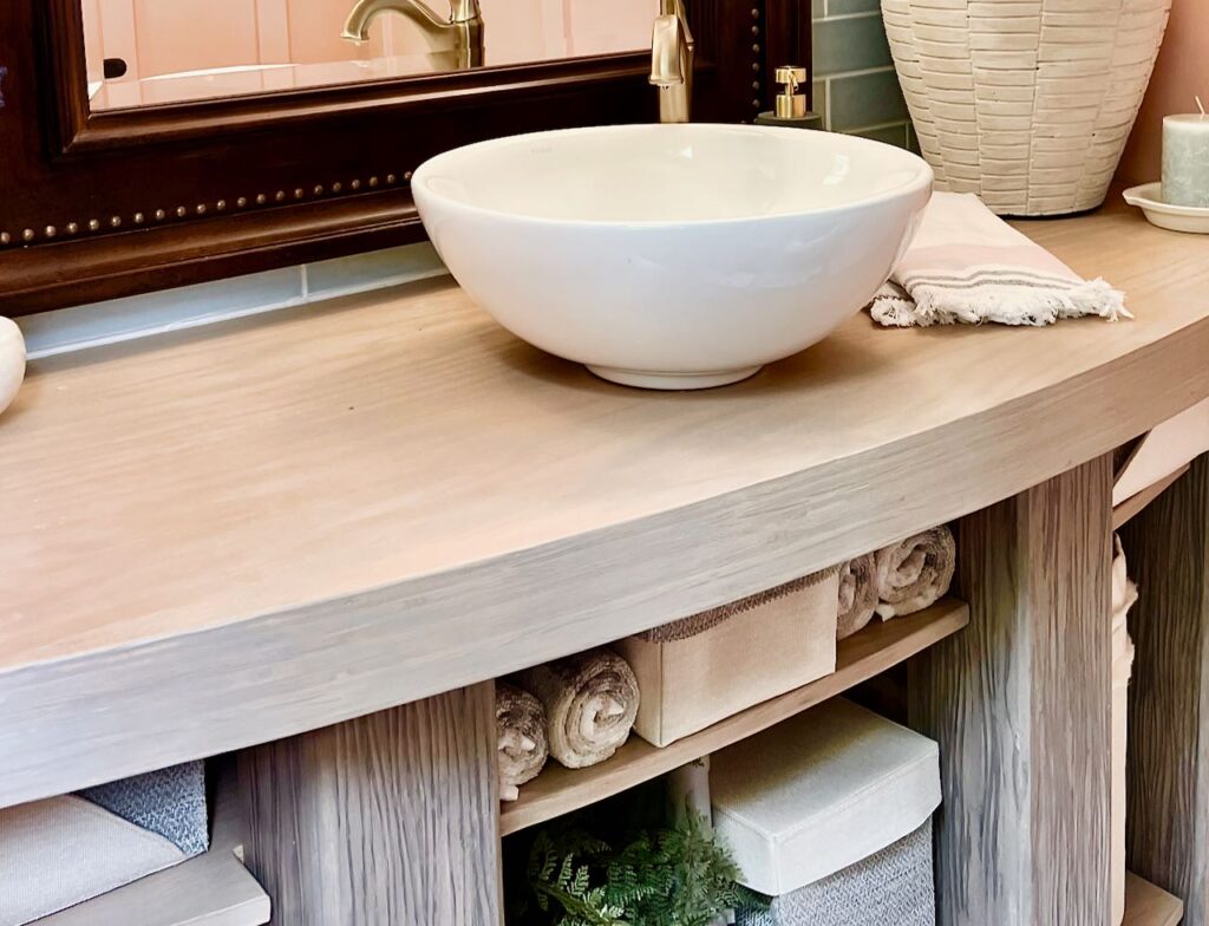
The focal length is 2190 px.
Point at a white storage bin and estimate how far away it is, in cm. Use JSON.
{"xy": [732, 657], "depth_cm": 171.7}
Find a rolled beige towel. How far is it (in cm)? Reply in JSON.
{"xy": [586, 705], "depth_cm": 163.9}
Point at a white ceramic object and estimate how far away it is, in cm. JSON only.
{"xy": [673, 241], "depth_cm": 160.0}
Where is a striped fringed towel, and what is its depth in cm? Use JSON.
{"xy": [986, 275], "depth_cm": 191.4}
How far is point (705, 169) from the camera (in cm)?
200.7
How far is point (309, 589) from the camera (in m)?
1.409
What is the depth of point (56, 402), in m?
1.766
